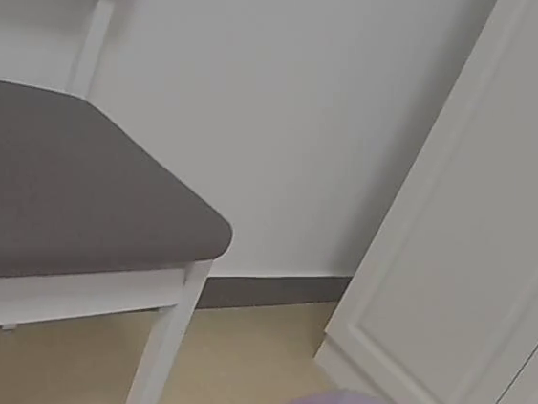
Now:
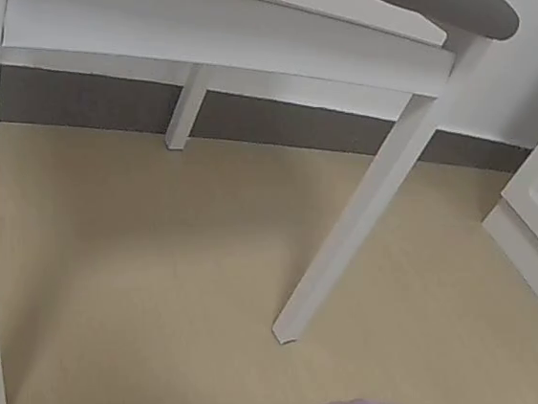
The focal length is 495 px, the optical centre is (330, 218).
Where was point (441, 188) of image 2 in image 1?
[272, 330]
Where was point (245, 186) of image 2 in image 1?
[74, 358]
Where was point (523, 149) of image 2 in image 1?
[344, 281]
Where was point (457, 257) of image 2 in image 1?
[286, 396]
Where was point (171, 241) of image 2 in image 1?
out of view
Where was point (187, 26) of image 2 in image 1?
out of view
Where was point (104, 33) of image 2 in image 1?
out of view
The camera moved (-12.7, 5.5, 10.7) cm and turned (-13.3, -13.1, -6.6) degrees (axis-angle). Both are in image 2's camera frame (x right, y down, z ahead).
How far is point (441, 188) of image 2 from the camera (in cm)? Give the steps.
Match in image 1: (272, 330)
Lens distortion: small
Corrected for the turn = (272, 330) rotated by (13.3, 13.1, 6.6) degrees = (380, 212)
Disparity in x = 380 − 441 = -61 px
Pixels from centre = 380 − 330 = 50 px
Depth = (focal length × move right − pixels from centre × move ahead) / disparity = (495 × (-12.7) − 50 × 10.7) / (-61) = (-6286.5 − 535) / (-61) = -6821.5 / (-61) = 111.8 cm
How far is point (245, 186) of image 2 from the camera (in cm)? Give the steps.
Match in image 1: (74, 358)
Lens distortion: too large to triangulate
Depth ≈ 78.3 cm
